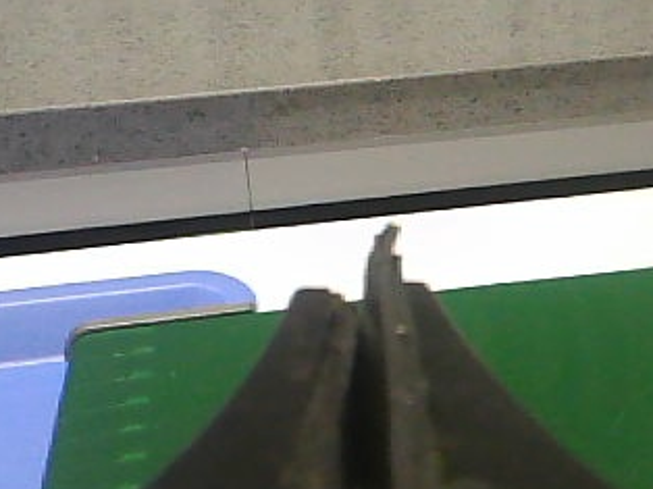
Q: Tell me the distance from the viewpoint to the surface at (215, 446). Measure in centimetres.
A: Approximately 8.4 centimetres.
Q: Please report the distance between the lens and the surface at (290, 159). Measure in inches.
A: It's about 23.9 inches away.
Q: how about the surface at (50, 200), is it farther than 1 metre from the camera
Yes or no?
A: No
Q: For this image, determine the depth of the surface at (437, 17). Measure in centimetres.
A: The camera is 65.5 centimetres from the surface at (437, 17).
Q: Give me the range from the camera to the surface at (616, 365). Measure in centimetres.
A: It's 40.4 centimetres away.
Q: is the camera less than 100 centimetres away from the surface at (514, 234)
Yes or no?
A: Yes
